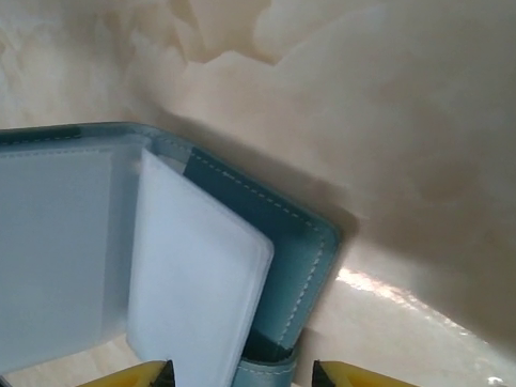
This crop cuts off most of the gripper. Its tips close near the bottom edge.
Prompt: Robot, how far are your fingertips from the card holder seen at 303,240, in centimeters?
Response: 4 cm.

